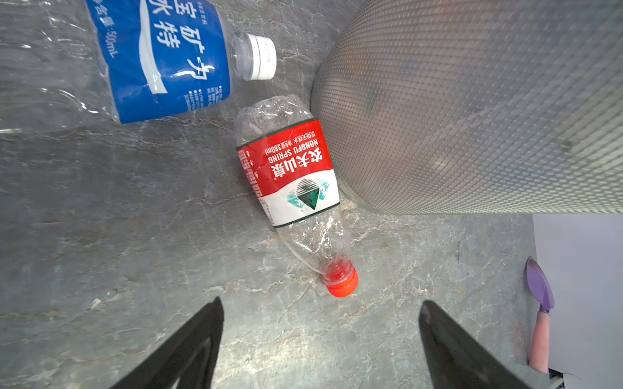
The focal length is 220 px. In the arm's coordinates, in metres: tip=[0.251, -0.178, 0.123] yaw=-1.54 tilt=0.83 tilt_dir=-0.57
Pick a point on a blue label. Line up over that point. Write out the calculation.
Blue label: pixel (161, 38)
Where the gripper would land: (245, 278)
Error right in the picture ~ -0.071 m
Error up in the picture ~ 0.140 m
Picture right, in the arm's axes = (cos(yaw), sin(yaw)) = (cos(-1.54), sin(-1.54)) = (0.031, -1.000)
Picture up, in the arm's axes = (-sin(yaw), cos(yaw)) = (1.000, 0.031)
Move = error right * picture right + error up * picture up = -0.071 * (0.031, -1.000) + 0.140 * (1.000, 0.031) = (0.138, 0.075) m
Target = tip + move = (0.251, -0.178) + (0.138, 0.075) = (0.389, -0.103) m
Length of the move = sqrt(0.138**2 + 0.075**2) = 0.157 m
Lined up to begin with (within 0.02 m)? 0.157 >= 0.02, so no
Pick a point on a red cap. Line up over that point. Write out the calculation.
Red cap: pixel (340, 289)
Where the gripper would land: (245, 278)
Error right in the picture ~ 0.079 m
Error up in the picture ~ -0.012 m
Picture right, in the arm's axes = (cos(yaw), sin(yaw)) = (cos(-1.54), sin(-1.54)) = (0.031, -1.000)
Picture up, in the arm's axes = (-sin(yaw), cos(yaw)) = (1.000, 0.031)
Move = error right * picture right + error up * picture up = 0.079 * (0.031, -1.000) + (-0.012) * (1.000, 0.031) = (-0.010, -0.079) m
Target = tip + move = (0.251, -0.178) + (-0.010, -0.079) = (0.241, -0.257) m
Length of the move = sqrt((-0.010)**2 + (-0.079)**2) = 0.080 m
Lined up to begin with (within 0.02 m)? 0.080 >= 0.02, so no
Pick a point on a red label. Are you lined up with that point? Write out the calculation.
Red label: pixel (282, 157)
Where the gripper would land: (245, 278)
Error right in the picture ~ 0.010 m
Error up in the picture ~ 0.088 m
Picture right, in the arm's axes = (cos(yaw), sin(yaw)) = (cos(-1.54), sin(-1.54)) = (0.031, -1.000)
Picture up, in the arm's axes = (-sin(yaw), cos(yaw)) = (1.000, 0.031)
Move = error right * picture right + error up * picture up = 0.010 * (0.031, -1.000) + 0.088 * (1.000, 0.031) = (0.088, -0.007) m
Target = tip + move = (0.251, -0.178) + (0.088, -0.007) = (0.339, -0.185) m
Length of the move = sqrt(0.088**2 + (-0.007)**2) = 0.088 m
Lined up (within 0.02 m)? 0.088 >= 0.02, so no
